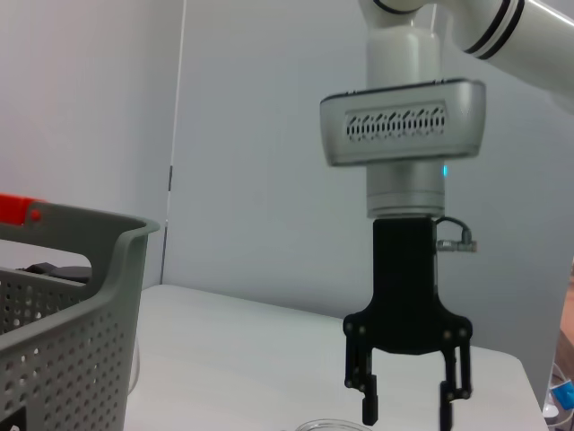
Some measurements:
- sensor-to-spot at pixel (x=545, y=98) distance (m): 0.837
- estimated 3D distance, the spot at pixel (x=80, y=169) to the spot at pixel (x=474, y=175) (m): 0.584
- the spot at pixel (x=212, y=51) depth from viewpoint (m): 0.911
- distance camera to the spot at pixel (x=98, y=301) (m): 0.325
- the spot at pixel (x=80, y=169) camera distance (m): 0.715
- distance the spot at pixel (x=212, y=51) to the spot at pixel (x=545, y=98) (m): 0.529
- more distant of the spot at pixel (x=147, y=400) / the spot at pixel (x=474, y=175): spot at pixel (x=474, y=175)
